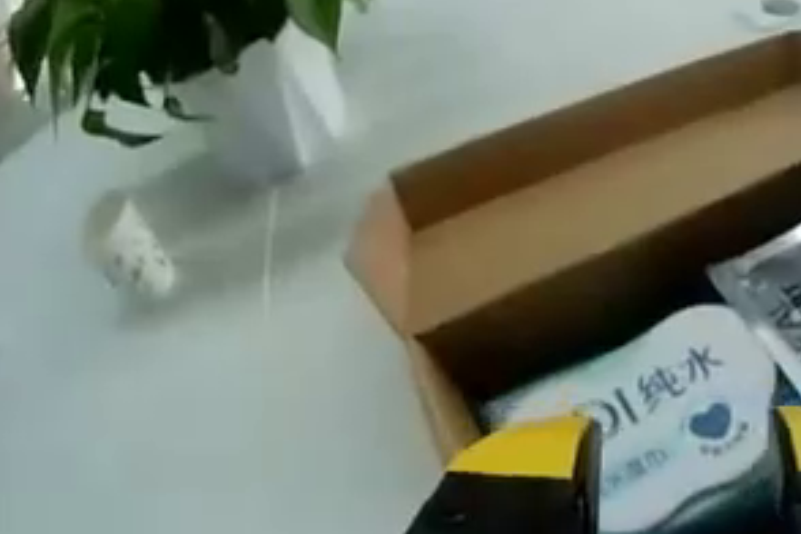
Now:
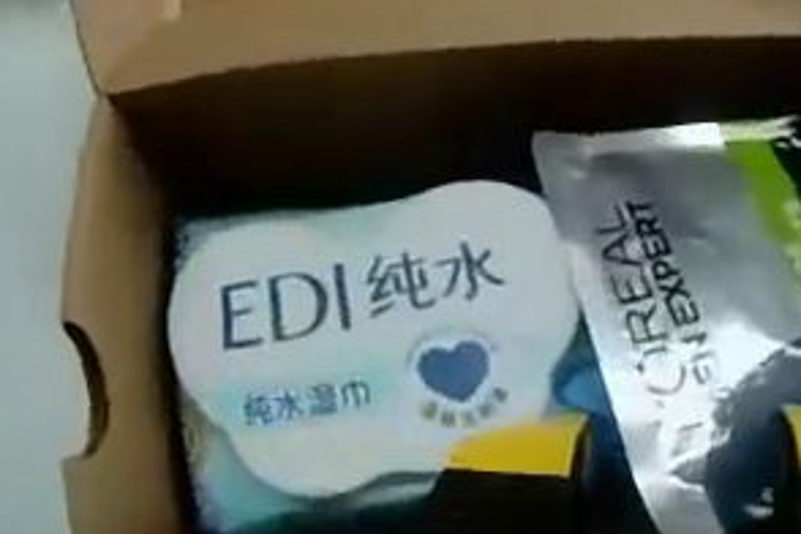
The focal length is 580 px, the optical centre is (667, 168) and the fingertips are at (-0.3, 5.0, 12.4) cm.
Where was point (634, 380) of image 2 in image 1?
out of view
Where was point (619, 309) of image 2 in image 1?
[799, 354]
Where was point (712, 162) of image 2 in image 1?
out of view
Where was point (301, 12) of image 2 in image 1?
[503, 239]
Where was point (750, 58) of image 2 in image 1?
out of view
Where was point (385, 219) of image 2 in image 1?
[635, 352]
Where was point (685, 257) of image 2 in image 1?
out of view
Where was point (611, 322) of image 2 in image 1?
[796, 363]
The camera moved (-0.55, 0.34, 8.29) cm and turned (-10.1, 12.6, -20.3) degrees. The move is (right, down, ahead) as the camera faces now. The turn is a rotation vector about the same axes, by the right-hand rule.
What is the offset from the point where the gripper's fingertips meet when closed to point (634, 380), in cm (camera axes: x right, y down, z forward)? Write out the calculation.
In image 1: out of view, so can't triangulate
Estimated depth ≈ 12.8 cm
Right of the camera ≈ -0.8 cm
Down from the camera ≈ 4.9 cm
Offset = (right, down, depth) - fingertips = (-0.8, 4.9, 12.8) - (-0.3, 5.0, 12.4) = (-0.5, -0.1, 0.4) cm
Would the fingertips close on that exact spot? yes
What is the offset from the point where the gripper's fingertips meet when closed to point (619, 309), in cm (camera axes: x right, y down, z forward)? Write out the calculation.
In image 1: (799, 354)
Lens distortion: too large to triangulate
Estimated depth ≈ 13.9 cm
Right of the camera = (x - centre x) · depth / focal length = (619 - 667) · 13.9 / 580 = -1.2 cm
Down from the camera = (y - centre y) · depth / focal length = (309 - 168) · 13.9 / 580 = 3.4 cm
Offset = (right, down, depth) - fingertips = (-1.2, 3.4, 13.9) - (-0.3, 5.0, 12.4) = (-0.9, -1.6, 1.5) cm
Would the fingertips close on that exact spot? maybe
